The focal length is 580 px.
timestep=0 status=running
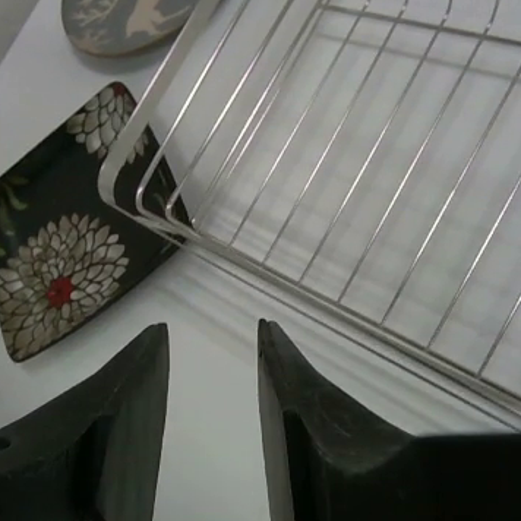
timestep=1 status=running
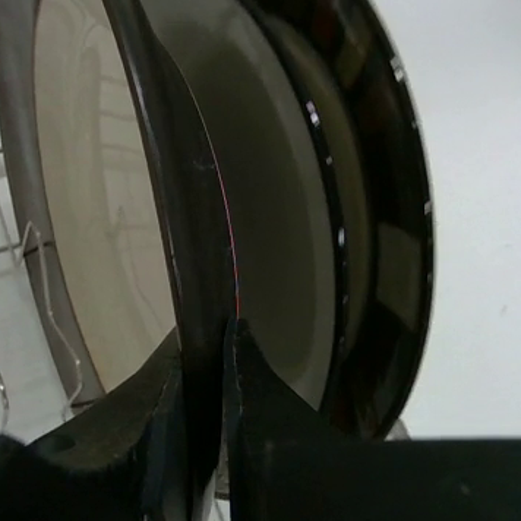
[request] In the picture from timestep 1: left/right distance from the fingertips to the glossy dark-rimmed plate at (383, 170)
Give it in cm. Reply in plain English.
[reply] I need to move sideways to line up with the glossy dark-rimmed plate at (383, 170), and the move is 4.7 cm to the right.
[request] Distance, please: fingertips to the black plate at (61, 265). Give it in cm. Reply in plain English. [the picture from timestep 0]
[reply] Measured from the fingertips, the black plate at (61, 265) is 37.0 cm away.
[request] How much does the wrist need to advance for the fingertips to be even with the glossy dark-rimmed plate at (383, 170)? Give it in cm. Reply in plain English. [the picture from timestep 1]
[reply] For the fingertips to be even with the glossy dark-rimmed plate at (383, 170), the arm must advance 4.0 cm.
